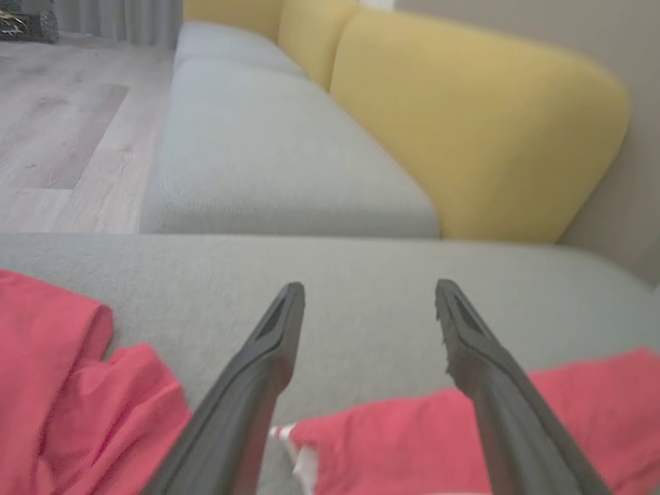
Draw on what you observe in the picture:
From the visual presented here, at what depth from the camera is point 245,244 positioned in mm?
416

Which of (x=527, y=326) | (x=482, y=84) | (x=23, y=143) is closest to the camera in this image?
(x=527, y=326)

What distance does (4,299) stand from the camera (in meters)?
0.248

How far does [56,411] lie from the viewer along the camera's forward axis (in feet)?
0.658

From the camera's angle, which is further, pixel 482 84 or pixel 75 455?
pixel 482 84

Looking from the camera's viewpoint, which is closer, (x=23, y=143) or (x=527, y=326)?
(x=527, y=326)

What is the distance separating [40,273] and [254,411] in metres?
0.351

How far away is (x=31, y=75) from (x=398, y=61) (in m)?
1.941

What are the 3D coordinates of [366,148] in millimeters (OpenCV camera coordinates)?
(93, -250, 853)

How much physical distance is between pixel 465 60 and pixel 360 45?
602 millimetres

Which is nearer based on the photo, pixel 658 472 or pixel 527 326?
pixel 658 472

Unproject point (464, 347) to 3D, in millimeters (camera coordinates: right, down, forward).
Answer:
(32, 24, 75)

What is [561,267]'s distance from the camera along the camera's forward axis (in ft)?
1.739

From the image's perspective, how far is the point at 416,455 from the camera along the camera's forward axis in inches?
8.21

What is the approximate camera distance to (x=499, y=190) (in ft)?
2.117

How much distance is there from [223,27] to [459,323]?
8.541ft

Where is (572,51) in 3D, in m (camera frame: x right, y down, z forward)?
(0.606, -0.495, 0.780)

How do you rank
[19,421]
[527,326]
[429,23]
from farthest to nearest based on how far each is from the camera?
[429,23], [527,326], [19,421]

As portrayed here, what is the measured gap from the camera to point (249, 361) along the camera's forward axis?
0.252ft

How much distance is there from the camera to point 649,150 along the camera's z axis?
624mm

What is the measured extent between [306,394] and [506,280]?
332 millimetres

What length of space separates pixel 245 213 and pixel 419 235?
13.69 inches

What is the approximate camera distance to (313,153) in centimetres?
71.1
